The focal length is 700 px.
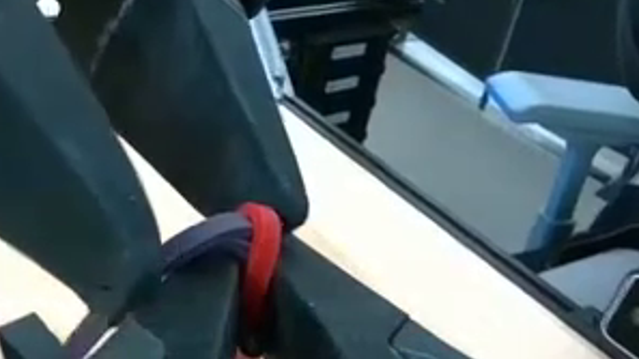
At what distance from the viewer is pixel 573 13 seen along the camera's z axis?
7.751ft

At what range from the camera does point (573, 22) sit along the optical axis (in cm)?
237.1

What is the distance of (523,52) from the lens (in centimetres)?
252.8

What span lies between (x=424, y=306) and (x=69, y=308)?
194 millimetres

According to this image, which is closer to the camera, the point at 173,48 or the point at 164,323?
the point at 164,323

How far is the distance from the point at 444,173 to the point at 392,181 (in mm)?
1679

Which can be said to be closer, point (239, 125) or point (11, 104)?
point (11, 104)

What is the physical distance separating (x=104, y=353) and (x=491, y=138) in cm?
242.3

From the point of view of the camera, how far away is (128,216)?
78mm

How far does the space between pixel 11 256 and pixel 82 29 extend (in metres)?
0.28

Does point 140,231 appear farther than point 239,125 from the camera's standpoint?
No

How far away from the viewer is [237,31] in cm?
11.1

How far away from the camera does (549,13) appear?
242.2cm

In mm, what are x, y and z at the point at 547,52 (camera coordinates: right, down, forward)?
(737, -426, 2472)

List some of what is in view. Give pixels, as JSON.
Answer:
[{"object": "red rubber band", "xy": [248, 308]}]

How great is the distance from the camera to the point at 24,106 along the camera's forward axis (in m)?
0.08

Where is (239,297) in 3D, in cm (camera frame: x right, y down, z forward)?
(-1.0, 1.5, 8.8)

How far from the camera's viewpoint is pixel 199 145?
0.361 ft
